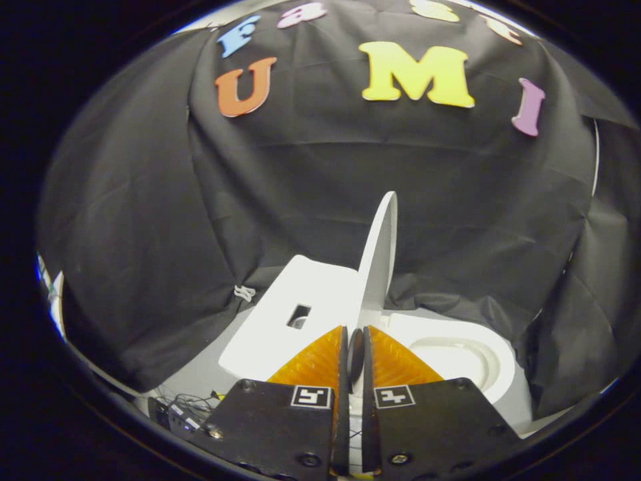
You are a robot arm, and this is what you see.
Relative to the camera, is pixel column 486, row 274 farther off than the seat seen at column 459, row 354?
Yes.

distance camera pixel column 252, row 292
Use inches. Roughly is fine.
55 in.

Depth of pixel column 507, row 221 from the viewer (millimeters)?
667 mm.

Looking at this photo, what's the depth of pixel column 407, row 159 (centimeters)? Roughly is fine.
70 cm.

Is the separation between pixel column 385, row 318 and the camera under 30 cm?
No.

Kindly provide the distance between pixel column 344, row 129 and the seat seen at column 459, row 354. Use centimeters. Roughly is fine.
99 cm.

